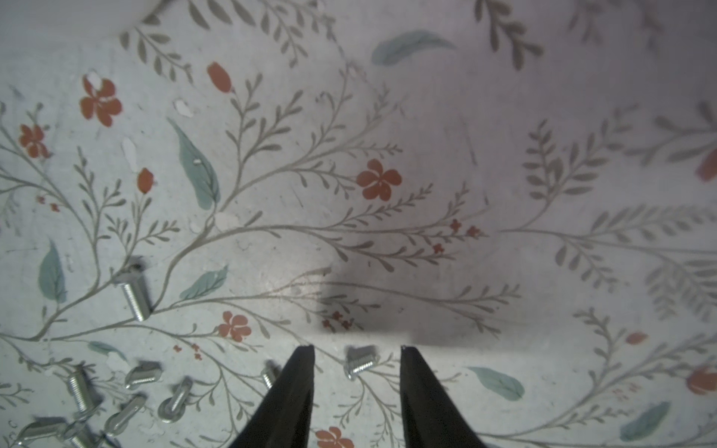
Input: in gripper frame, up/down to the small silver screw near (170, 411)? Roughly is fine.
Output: down 4cm
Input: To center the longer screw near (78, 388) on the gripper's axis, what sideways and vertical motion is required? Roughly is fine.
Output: left 14cm; down 4cm
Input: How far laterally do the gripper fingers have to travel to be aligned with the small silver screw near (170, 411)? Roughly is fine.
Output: left 9cm
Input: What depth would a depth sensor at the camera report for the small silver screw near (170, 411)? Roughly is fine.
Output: 12cm
